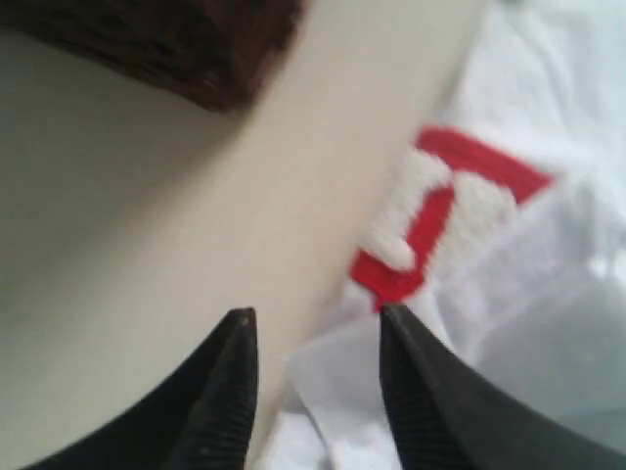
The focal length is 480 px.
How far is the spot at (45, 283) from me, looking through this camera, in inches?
approx. 10.2 inches
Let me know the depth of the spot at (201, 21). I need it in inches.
approx. 7.8 inches
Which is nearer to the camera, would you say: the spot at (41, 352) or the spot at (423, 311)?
the spot at (423, 311)
